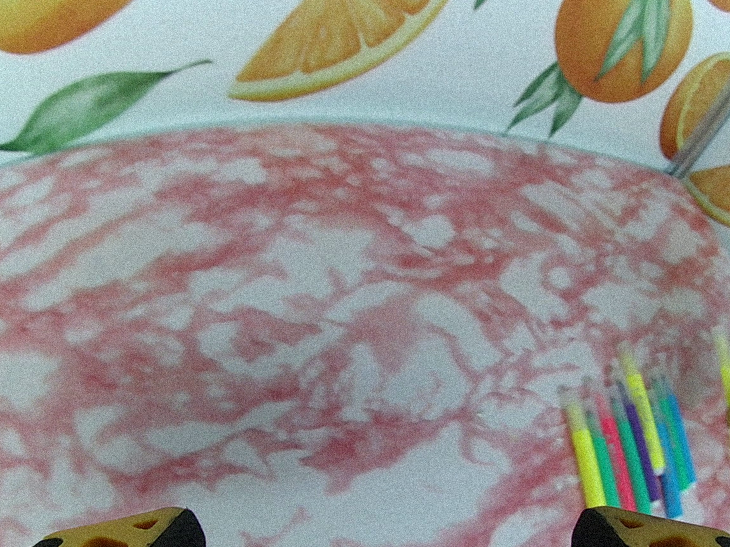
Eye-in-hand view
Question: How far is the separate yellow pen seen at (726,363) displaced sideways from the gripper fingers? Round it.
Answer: 12 inches to the right

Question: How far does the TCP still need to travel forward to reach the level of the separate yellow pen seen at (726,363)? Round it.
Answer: 6 inches

